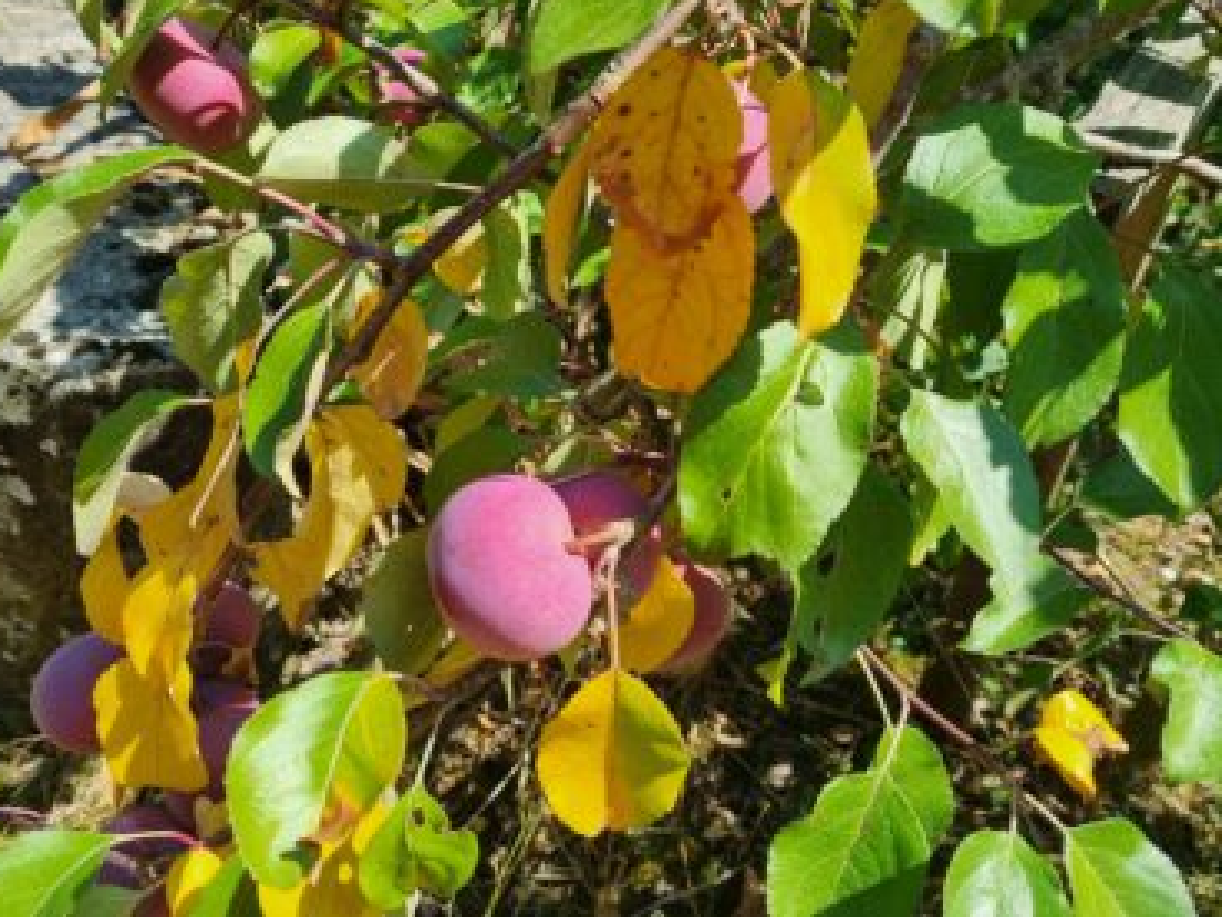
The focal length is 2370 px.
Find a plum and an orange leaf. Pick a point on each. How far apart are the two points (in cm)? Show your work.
Plum: pixel (509, 569), depth ≈ 51.8 cm
Orange leaf: pixel (669, 147), depth ≈ 49.1 cm
Offset in the image plane ≈ 9.5 cm
Depth offset = 51.8 - 49.1 = 2.7 cm
Straight-line distance = √(offset in the image plane² + depth offset²) = √(9.5² + 2.7²) = 9.9 cm
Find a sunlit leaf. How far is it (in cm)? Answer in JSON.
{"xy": [821, 191], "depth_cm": 46.8}
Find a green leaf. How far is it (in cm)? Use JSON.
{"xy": [41, 254], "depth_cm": 53.8}
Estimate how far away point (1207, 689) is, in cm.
60.2
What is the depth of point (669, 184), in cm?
49.2
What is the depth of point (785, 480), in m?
0.509
